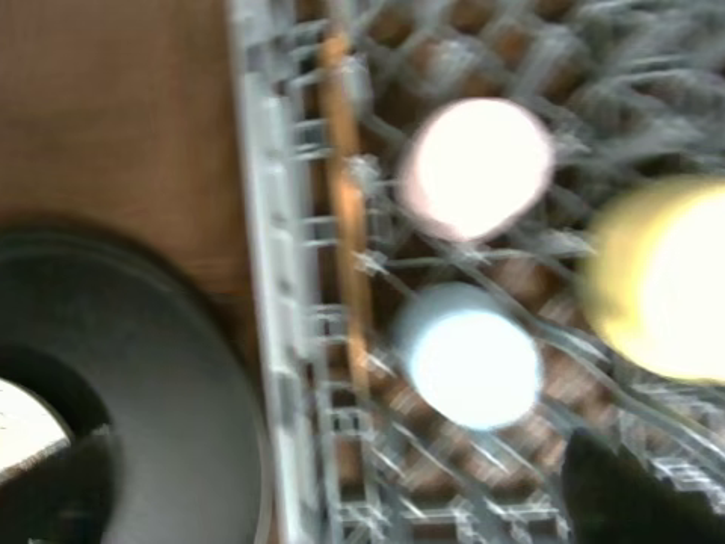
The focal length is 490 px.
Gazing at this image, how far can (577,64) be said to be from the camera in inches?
13.01

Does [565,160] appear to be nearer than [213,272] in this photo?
Yes

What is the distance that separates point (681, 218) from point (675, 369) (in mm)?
85

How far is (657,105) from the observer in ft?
1.063

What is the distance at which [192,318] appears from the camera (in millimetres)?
356

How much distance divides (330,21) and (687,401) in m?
0.348

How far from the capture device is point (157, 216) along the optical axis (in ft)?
1.193

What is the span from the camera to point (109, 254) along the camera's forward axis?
35.9 centimetres

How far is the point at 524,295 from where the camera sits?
1.107 feet

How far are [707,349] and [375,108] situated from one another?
0.786 ft

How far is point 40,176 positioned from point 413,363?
32.8 centimetres

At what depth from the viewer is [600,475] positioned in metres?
0.080

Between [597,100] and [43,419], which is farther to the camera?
[43,419]

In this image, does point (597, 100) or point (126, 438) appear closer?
point (597, 100)

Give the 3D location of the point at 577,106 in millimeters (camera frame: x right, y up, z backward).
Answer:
(141, 109, -328)

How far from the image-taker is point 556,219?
1.078 feet

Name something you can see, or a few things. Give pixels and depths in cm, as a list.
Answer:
- pink cup [478, 163]: 23.8 cm

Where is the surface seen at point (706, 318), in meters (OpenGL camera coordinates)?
(0.168, -0.023, -0.248)
